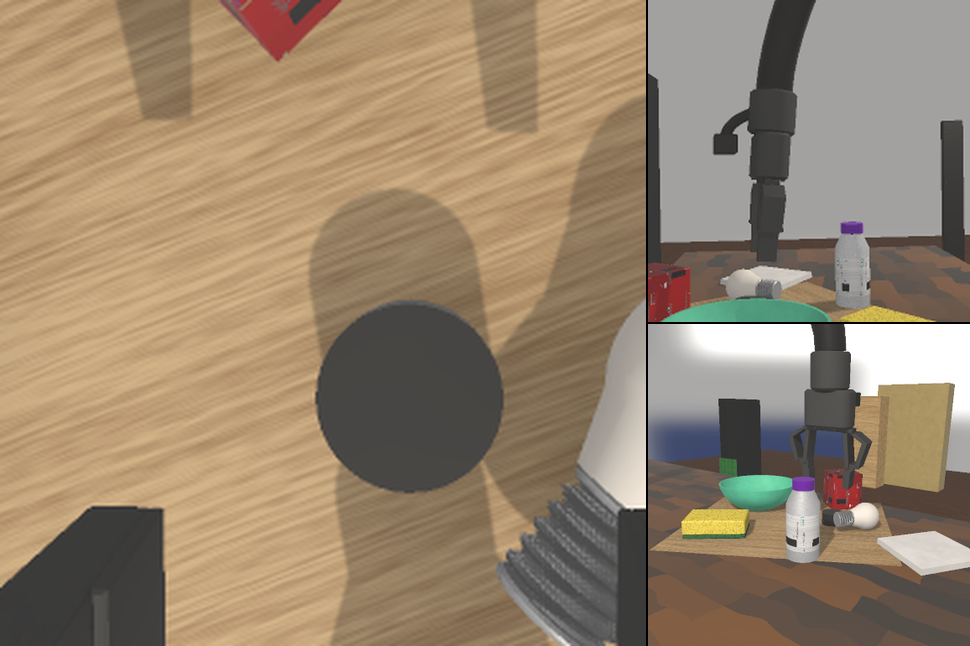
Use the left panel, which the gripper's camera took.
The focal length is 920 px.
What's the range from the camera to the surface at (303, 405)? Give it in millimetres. It's roughly 203 millimetres from the lens.
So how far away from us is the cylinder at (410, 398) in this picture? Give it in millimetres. The depth is 180 millimetres.
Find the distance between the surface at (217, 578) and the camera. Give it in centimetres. 20.8 centimetres from the camera.
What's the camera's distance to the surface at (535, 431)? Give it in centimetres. I'd say 19.8 centimetres.
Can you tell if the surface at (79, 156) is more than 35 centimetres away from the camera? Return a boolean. false
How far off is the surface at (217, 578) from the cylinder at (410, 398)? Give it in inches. My estimate is 2.5 inches.
